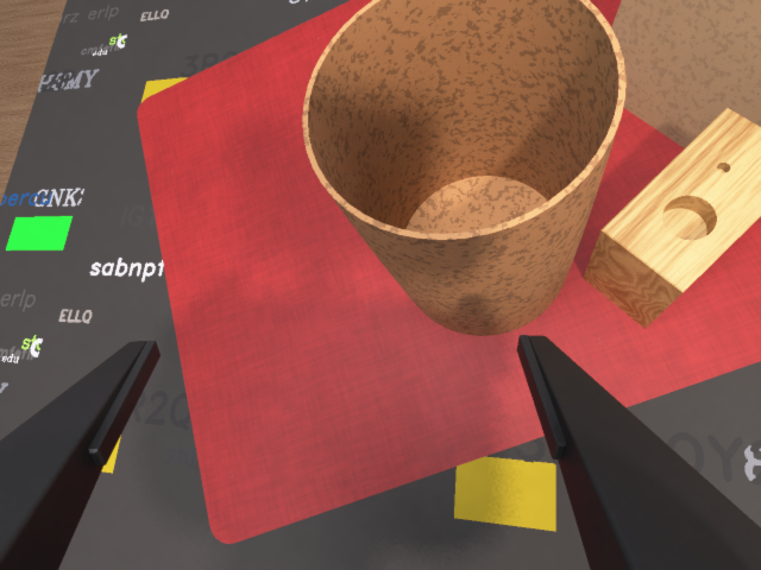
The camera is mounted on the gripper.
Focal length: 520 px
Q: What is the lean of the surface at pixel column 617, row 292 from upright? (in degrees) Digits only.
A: 0
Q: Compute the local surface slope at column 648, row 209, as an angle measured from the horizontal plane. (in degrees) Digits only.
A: 0
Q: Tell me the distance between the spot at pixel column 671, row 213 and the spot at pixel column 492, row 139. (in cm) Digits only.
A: 8
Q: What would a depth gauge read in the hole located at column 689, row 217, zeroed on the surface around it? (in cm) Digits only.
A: 1
